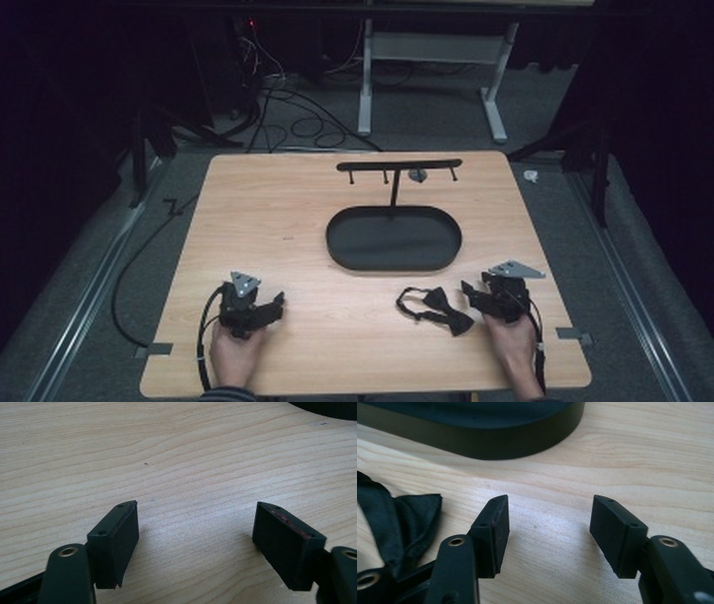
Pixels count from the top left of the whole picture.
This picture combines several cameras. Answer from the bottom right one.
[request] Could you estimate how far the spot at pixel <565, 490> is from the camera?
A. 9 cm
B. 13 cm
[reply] B. 13 cm
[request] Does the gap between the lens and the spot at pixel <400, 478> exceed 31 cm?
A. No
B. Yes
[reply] A. No
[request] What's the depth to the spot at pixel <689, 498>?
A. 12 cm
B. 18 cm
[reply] A. 12 cm
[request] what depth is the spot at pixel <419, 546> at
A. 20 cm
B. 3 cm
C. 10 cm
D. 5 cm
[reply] C. 10 cm
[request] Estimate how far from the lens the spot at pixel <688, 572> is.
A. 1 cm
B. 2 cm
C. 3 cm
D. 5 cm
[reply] D. 5 cm
